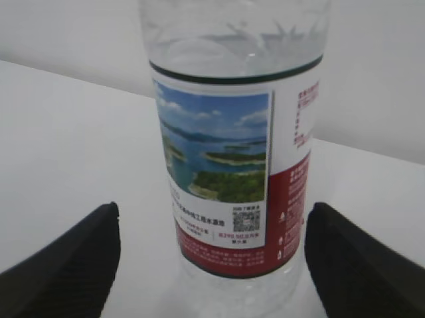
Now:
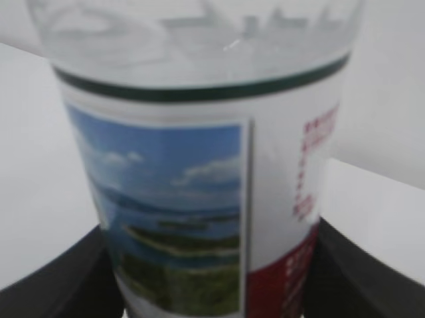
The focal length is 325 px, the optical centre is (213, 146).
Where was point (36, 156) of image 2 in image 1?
[30, 157]
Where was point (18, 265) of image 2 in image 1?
[40, 241]
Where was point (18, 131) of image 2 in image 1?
[6, 138]
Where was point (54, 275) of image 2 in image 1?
on the gripper
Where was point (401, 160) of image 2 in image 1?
[335, 130]
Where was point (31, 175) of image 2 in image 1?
[30, 173]
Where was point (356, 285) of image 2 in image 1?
on the gripper
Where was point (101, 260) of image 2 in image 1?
on the gripper
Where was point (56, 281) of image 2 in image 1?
on the gripper
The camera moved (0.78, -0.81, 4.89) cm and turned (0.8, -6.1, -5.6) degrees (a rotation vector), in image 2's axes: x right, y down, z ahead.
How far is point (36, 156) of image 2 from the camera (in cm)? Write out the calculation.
Match in image 1: (30, 157)
Lens distortion: small
Corrected for the turn = (30, 157) rotated by (-0.8, 6.1, 5.6) degrees = (73, 145)
Shift in x = 73 - 36 = 37 px
Pixels from centre = 73 - 213 = -140 px
Depth = (focal length × move right - pixels from centre × move ahead) / shift = (325 × 0.78 - (-140) × 4.89) / 37 = (253.5 - (-684.6)) / 37 = 938.1 / 37 = 25.4 cm
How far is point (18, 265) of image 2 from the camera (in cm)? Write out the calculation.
Match in image 1: (40, 241)
Lens distortion: small
Corrected for the turn = (40, 241) rotated by (-0.8, 6.1, 5.6) degrees = (74, 226)
Shift in x = 74 - 18 = 56 px
Pixels from centre = 74 - 213 = -139 px
Depth = (focal length × move right - pixels from centre × move ahead) / shift = (325 × 0.78 - (-139) × 4.89) / 56 = (253.5 - (-679.71)) / 56 = 933.21 / 56 = 16.7 cm
